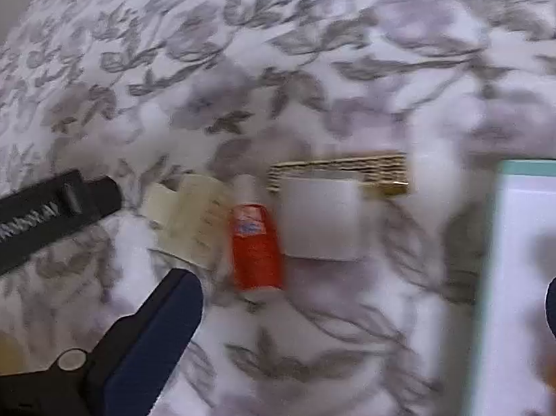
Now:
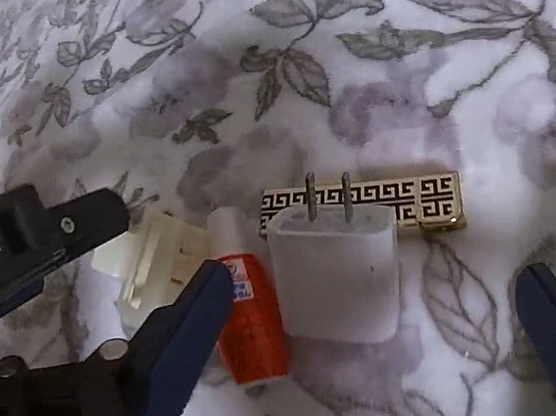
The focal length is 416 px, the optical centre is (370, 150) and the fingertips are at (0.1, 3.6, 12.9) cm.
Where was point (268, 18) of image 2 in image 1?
[282, 47]
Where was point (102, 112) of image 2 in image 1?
[146, 109]
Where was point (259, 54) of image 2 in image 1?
[275, 73]
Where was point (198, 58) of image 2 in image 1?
[228, 74]
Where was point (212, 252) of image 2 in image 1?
[234, 202]
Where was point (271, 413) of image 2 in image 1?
[266, 325]
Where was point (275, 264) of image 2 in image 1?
[277, 212]
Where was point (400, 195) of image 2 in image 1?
[368, 167]
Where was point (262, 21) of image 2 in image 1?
[278, 49]
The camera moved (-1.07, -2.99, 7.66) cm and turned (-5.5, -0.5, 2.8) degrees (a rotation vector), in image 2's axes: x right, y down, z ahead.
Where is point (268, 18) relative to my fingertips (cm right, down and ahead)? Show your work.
Same point in image 1: (282, 47)
Lens distortion: too large to triangulate
Estimated depth ≈ 21.5 cm
Right of the camera ≈ -5.6 cm
Down from the camera ≈ -7.3 cm
From the fingertips = (right, down, depth) − fingertips = (-5.6, -7.3, 21.5) − (0.1, 3.6, 12.9) = (-5.7, -10.9, 8.6) cm
Would closing now pinch that exact spot? no
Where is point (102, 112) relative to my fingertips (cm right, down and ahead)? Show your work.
Same point in image 1: (146, 109)
Lens distortion: too large to triangulate
Estimated depth ≈ 21.8 cm
Right of the camera ≈ -16.7 cm
Down from the camera ≈ -2.4 cm
From the fingertips = (right, down, depth) − fingertips = (-16.7, -2.4, 21.8) − (0.1, 3.6, 12.9) = (-16.8, -6.0, 8.9) cm
Would closing now pinch that exact spot? no
